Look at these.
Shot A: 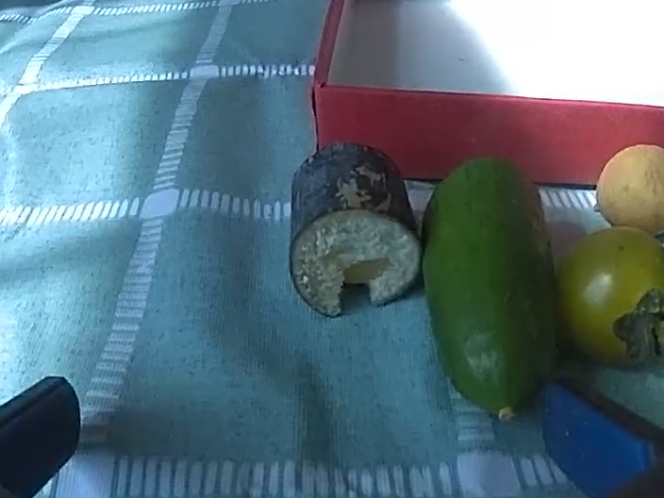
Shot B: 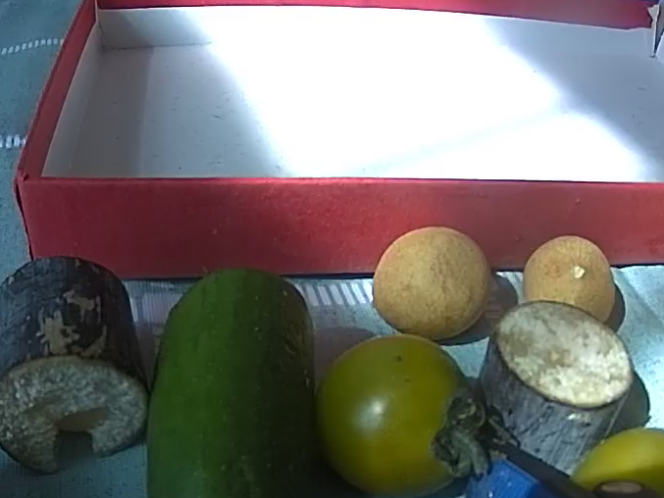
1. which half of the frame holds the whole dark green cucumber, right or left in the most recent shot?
left
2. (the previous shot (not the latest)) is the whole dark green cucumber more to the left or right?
right
